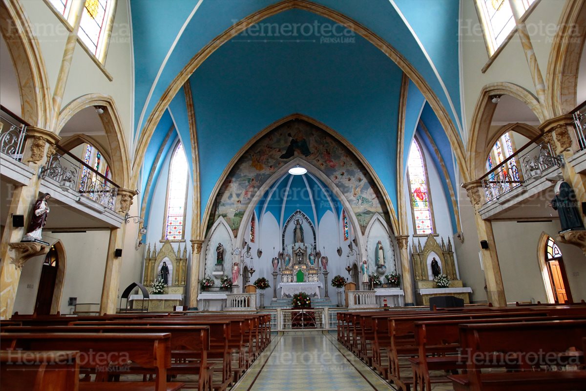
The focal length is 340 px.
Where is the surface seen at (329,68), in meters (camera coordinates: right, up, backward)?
(1.75, 6.10, -16.59)

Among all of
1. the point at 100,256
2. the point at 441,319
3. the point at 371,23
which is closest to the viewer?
the point at 441,319

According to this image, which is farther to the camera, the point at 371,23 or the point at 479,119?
the point at 371,23

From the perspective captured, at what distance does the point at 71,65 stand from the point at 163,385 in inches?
351

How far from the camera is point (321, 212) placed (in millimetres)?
27844

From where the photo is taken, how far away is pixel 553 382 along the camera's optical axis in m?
2.75

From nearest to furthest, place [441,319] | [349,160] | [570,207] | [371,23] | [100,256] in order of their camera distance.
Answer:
[441,319] < [570,207] < [371,23] < [100,256] < [349,160]

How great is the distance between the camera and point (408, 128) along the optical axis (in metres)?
17.8

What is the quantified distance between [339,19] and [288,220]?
17157 mm

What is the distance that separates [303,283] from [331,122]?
9570 millimetres

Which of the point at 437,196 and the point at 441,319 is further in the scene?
the point at 437,196

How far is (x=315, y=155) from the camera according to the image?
19.7 metres

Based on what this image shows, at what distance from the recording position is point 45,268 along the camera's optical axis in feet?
44.6

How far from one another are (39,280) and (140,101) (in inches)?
312

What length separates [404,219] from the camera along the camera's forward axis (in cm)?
1820

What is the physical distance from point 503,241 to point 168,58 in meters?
15.0

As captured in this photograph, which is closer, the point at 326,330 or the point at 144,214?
the point at 326,330

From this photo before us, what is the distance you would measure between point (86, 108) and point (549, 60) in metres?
12.8

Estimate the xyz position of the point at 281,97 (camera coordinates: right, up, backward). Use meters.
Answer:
(-0.60, 5.13, -18.14)

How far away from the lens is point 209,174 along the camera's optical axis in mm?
19031

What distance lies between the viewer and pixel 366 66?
16.3 m

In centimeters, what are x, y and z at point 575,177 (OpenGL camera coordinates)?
(583, 38, -713)

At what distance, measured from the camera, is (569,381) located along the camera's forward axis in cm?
279
